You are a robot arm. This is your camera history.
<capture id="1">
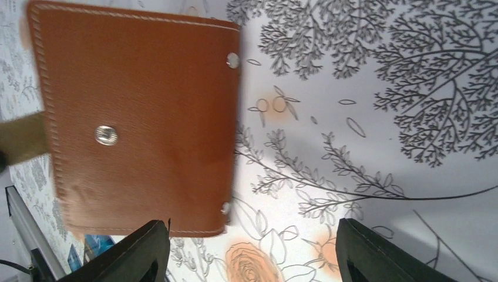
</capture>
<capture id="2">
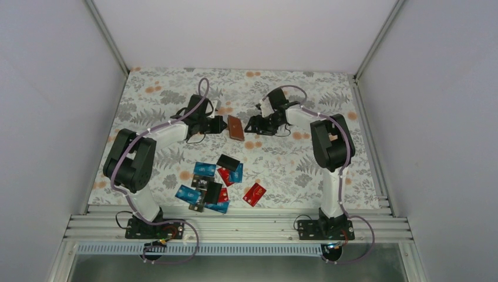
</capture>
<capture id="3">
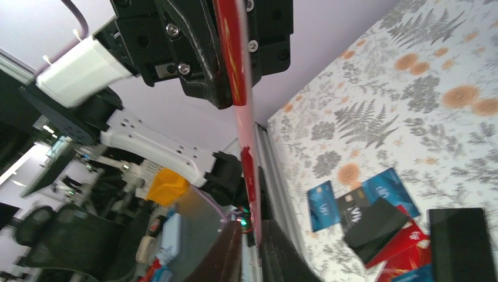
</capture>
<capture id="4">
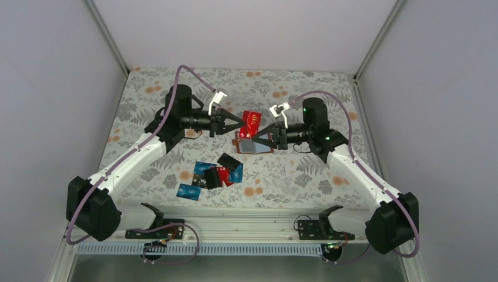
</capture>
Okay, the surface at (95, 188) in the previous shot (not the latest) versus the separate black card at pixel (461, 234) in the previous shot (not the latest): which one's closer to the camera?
The separate black card at pixel (461, 234) in the previous shot (not the latest)
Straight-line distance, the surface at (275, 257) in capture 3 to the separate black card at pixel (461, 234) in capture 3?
About 0.320 m
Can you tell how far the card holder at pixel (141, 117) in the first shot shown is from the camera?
About 0.111 m
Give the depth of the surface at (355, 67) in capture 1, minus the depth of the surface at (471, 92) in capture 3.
-0.268 m
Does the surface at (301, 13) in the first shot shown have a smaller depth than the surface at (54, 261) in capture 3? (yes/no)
Yes
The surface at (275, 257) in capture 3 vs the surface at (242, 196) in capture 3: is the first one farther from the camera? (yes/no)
No
